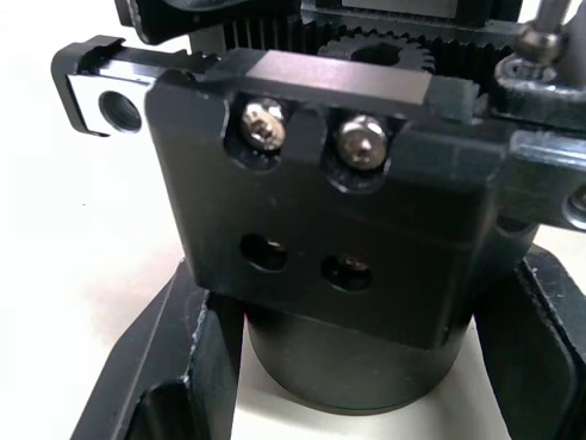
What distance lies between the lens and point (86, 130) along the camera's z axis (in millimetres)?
71

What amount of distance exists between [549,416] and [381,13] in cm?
6.4

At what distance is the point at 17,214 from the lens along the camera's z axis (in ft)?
0.420

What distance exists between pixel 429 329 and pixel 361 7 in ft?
0.167

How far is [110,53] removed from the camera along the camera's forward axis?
0.068 m

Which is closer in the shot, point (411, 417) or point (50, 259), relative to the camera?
point (411, 417)

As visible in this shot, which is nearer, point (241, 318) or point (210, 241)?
point (210, 241)

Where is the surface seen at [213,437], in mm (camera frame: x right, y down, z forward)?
(-11, 30, 65)

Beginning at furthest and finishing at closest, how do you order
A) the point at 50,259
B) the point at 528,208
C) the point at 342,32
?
the point at 50,259 > the point at 342,32 > the point at 528,208

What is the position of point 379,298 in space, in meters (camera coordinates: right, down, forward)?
(0.010, 0.009, 0.054)

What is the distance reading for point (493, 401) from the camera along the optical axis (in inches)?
3.48

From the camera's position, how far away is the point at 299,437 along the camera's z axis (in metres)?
0.086

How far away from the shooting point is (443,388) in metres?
0.091

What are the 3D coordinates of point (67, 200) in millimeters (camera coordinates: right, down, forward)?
(-62, -5, 131)

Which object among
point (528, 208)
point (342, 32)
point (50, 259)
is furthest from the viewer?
point (50, 259)

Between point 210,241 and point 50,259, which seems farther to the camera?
point 50,259

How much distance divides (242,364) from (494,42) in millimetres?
74

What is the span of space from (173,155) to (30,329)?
2.86 inches

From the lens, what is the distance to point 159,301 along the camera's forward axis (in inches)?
2.77

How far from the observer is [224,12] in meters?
0.067

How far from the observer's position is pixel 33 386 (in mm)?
93

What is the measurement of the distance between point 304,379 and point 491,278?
0.122ft
